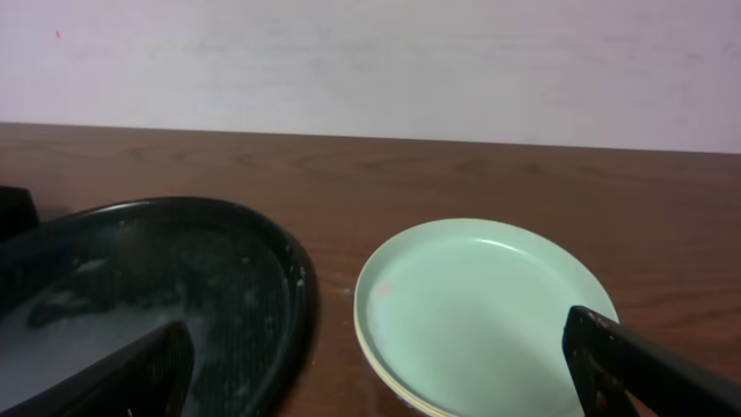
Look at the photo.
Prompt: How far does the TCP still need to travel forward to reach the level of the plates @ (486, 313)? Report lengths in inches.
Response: 6.4in.

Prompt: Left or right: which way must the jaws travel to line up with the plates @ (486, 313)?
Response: Right.

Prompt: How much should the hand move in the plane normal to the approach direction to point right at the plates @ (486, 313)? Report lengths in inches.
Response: Right: 3.7in, then down: 5.0in.

